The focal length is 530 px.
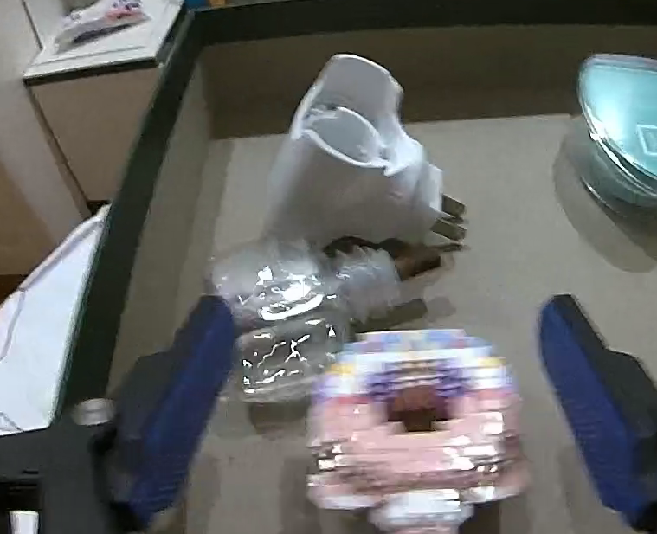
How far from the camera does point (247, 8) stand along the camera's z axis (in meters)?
0.20

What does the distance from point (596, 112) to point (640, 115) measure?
18 mm

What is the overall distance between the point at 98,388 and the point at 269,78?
0.15 metres

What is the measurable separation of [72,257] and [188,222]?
5.8 centimetres

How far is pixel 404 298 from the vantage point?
17.5cm

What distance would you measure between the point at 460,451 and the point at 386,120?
0.346 ft

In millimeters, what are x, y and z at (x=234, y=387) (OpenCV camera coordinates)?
(-28, 37, 157)

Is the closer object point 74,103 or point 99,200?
point 74,103

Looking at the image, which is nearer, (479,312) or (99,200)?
(479,312)

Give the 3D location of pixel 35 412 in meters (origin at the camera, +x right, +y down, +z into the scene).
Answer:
(-0.102, 0.055, 0.163)

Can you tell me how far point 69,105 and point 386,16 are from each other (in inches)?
34.87

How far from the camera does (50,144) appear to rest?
967 mm

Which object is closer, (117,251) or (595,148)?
(117,251)

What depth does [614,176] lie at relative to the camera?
171 mm

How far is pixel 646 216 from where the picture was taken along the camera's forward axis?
0.18 meters

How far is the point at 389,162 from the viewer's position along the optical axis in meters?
0.16

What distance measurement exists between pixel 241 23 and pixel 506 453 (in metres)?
0.19

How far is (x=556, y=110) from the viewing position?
221 mm

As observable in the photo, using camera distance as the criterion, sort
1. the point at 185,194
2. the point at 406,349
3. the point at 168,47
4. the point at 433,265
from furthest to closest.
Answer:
the point at 168,47, the point at 185,194, the point at 433,265, the point at 406,349

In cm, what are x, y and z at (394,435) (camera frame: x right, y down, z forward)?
(1.5, 4.1, 12.3)

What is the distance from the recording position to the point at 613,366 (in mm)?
83

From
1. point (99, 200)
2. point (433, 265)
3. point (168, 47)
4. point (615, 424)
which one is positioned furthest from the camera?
point (99, 200)

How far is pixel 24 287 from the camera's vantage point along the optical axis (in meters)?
0.20
